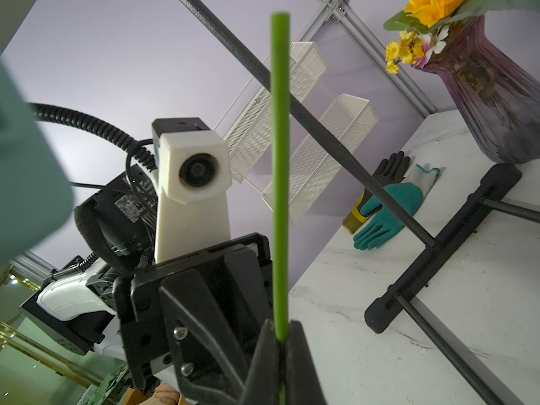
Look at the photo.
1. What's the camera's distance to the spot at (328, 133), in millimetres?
That's 319 mm.
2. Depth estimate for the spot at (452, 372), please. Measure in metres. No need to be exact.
About 0.28 m from the camera.
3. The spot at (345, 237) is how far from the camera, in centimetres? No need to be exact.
The depth is 65 cm.
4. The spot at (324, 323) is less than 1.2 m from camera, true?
yes
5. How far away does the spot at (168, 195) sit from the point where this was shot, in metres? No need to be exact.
Roughly 0.14 m from the viewpoint.
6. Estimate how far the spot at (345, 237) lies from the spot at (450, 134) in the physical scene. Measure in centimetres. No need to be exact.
The distance is about 33 cm.
